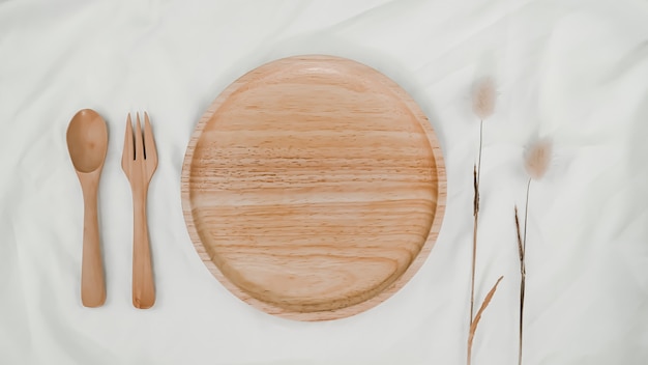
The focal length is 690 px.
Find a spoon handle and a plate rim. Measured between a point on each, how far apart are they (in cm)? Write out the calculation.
Spoon handle: at (91, 252), depth ≈ 57.8 cm
Plate rim: at (335, 311), depth ≈ 56.7 cm
Offset across the image ≈ 21.0 cm
Depth offset = 57.8 - 56.7 = 1.1 cm
Straight-line distance = √(offset across the image² + depth offset²) = √(21.0² + 1.1²) = 21.0 cm
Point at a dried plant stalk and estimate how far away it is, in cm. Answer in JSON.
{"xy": [474, 246], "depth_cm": 58.4}
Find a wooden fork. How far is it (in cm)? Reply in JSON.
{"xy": [140, 183], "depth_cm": 57.8}
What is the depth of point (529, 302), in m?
0.602
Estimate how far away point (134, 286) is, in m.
0.581
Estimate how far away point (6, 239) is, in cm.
59.3
